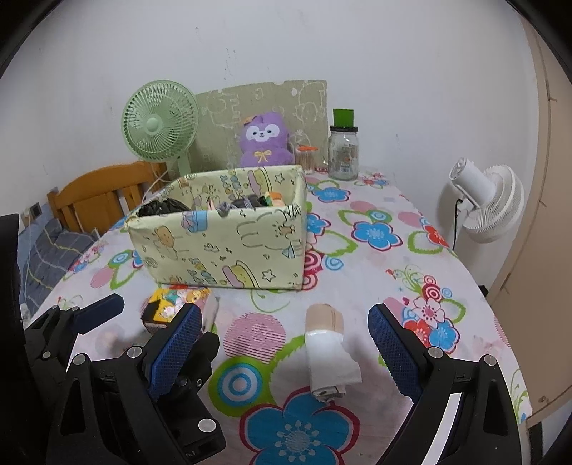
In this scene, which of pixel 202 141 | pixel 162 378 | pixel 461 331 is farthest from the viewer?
pixel 202 141

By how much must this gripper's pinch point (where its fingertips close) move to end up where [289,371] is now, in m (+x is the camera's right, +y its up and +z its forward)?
(0.003, -0.068, 0.031)

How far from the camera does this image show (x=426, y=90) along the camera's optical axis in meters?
0.47

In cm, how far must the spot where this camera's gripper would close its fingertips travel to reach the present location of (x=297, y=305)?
9.5

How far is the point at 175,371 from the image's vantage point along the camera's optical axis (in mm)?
73

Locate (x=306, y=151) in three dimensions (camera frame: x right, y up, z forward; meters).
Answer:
(0.059, 0.253, 0.556)

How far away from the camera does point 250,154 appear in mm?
534

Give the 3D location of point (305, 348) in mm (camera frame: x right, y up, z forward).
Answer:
(18, -91, 178)

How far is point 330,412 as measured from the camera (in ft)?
0.42

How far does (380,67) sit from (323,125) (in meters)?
0.28

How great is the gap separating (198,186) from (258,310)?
0.735ft

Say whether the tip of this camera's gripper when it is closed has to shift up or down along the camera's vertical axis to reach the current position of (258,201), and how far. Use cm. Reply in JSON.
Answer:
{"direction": "up", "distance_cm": 8.9}

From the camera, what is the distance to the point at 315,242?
311 mm

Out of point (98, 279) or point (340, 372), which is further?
point (98, 279)

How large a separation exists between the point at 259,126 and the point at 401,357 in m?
0.61

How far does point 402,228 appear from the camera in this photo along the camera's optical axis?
0.33 m

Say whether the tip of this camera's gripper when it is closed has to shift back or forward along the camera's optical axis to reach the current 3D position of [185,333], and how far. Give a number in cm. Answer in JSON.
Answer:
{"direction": "back", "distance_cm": 4.1}

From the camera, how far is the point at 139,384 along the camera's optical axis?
0.159 ft

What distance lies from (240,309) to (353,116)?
49.4 centimetres

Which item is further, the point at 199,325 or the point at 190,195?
the point at 190,195

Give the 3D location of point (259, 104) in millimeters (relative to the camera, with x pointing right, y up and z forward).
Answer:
(-76, 423, 562)

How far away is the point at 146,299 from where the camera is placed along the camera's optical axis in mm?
235

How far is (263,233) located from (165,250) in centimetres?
11.3

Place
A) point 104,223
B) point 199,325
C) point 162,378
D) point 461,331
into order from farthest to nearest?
point 104,223 → point 461,331 → point 199,325 → point 162,378

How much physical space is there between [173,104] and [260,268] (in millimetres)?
444

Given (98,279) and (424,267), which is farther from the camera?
(98,279)

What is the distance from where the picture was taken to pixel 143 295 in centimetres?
24.0
